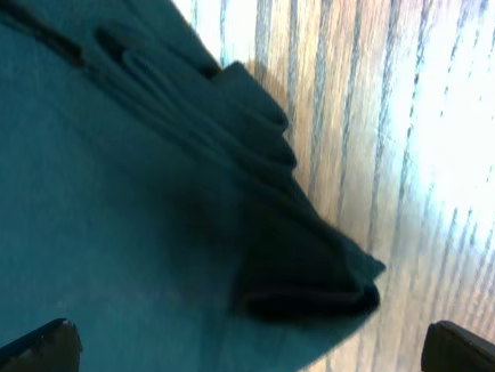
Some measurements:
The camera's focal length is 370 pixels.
The grey garment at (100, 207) sideways from the fingers: how far in centimetres? Use a full sentence. Answer: Measured sideways from the fingers, the position of the grey garment is 5.6 centimeters left.
How far forward along the gripper's pointing direction does the grey garment sit relative to the gripper's fingertips in centimetres? Use a full sentence. Answer: Looking down the gripper's axis, the fingertips are behind the grey garment by 5.2 centimeters.
